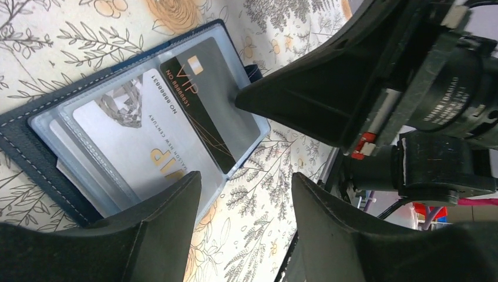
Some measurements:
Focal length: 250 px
- Do you need to move left to be aligned with the card holder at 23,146? Answer yes or no.
- Yes
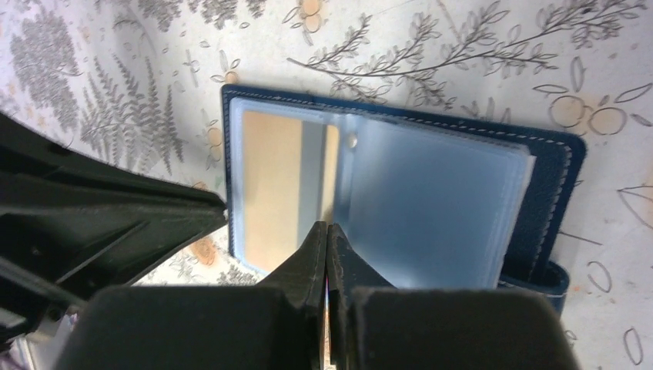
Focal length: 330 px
- Do you need to move left to be aligned with the card holder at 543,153? Answer yes or no.
- No
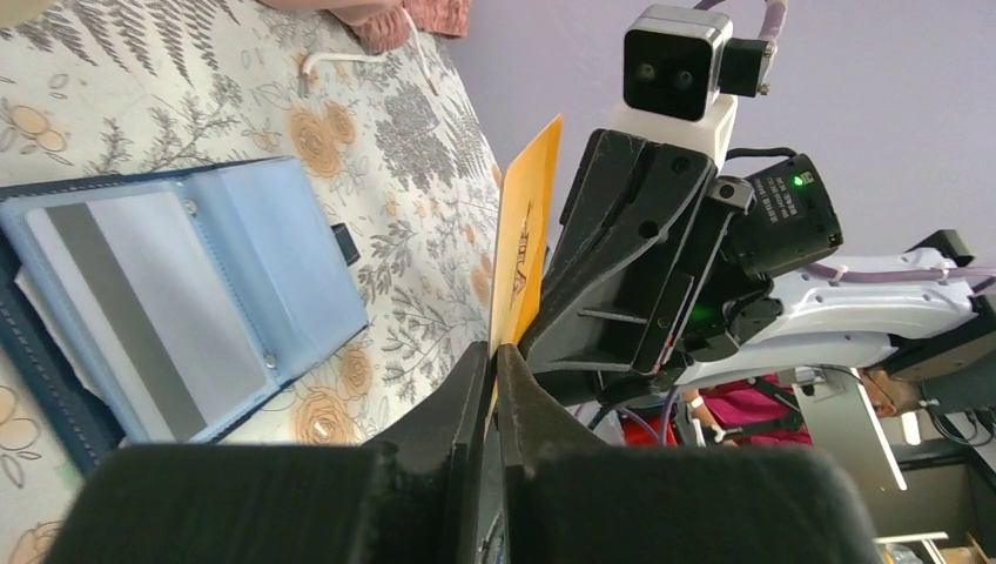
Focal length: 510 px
- Do you need to move left to be aligned with the card holder at 184,267? Answer yes or no.
- Yes
